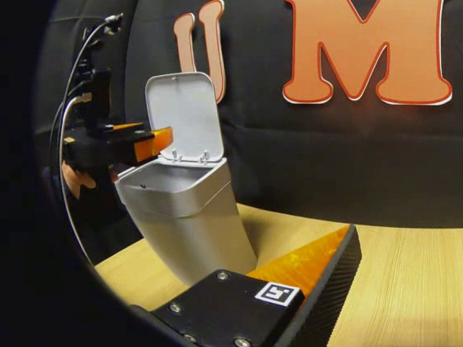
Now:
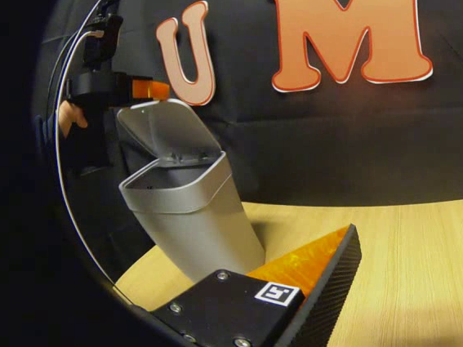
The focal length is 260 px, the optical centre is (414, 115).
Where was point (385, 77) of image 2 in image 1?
[401, 98]
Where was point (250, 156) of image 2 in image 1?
[254, 163]
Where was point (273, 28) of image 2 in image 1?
[289, 35]
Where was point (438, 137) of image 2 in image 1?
[450, 165]
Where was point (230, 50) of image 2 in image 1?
[244, 54]
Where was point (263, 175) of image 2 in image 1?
[265, 185]
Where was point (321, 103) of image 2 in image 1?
[331, 118]
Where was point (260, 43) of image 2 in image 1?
[275, 50]
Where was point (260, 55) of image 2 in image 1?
[272, 61]
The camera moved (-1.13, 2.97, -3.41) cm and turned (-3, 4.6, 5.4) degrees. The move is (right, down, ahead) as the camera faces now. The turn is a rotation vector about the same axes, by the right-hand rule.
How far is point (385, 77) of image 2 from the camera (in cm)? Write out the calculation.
Match in image 1: (401, 98)
Lens distortion: too large to triangulate
Depth by eye ≈ 54.1 cm
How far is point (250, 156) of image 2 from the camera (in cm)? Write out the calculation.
Match in image 1: (254, 163)
Lens distortion: too large to triangulate
Depth by eye ≈ 58.5 cm
